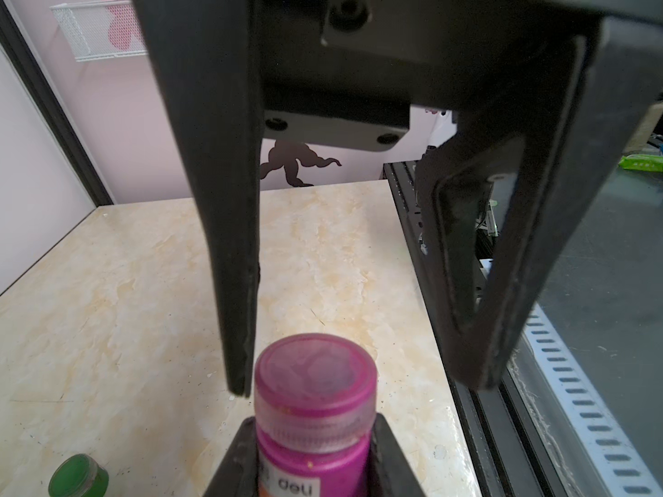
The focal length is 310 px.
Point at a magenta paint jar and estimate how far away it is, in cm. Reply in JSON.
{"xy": [314, 370], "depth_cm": 8.3}
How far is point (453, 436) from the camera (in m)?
0.282
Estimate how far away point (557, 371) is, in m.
0.315
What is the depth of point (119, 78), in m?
0.648
